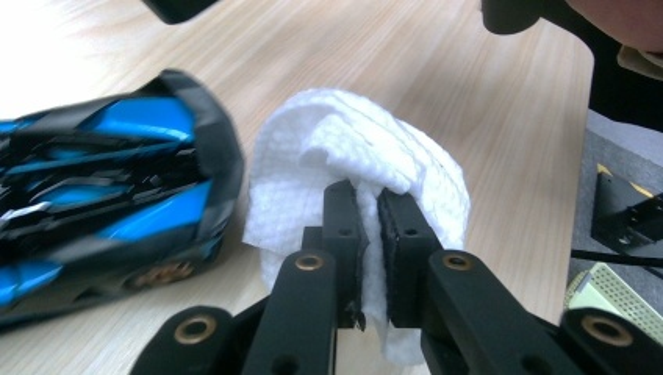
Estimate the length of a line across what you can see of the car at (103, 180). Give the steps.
Real size ≈ 6.5 cm
Edges: (81, 103), (136, 290)
Apparent size = √((136 − 81)² + (290 − 103)²) = 195 px
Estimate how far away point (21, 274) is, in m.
0.088
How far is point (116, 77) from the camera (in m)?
0.156
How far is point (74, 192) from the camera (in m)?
0.096
